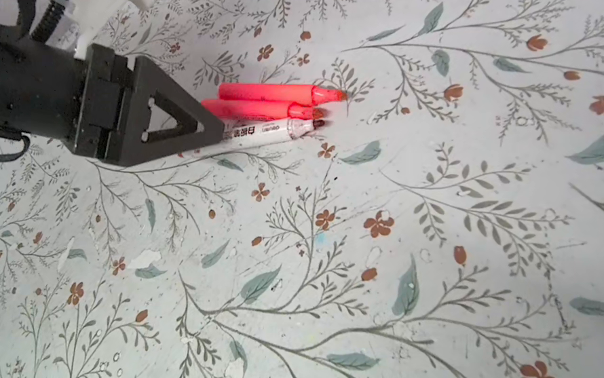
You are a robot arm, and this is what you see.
Between the spot at (579, 302) and the spot at (99, 256), the one closer to the camera is the spot at (579, 302).
Given the spot at (196, 179) and the spot at (481, 107), the farther one from the lens is the spot at (196, 179).
The distance of the spot at (196, 179) from the spot at (481, 107) is about 21cm.
Measured from the camera, the spot at (102, 326) is 33cm away.
The spot at (414, 91) appears at a camera distance of 31cm.
The distance separating the spot at (102, 326) and the spot at (414, 91) is roughly 28cm.
The spot at (498, 127) lies at roughly 27cm from the camera.
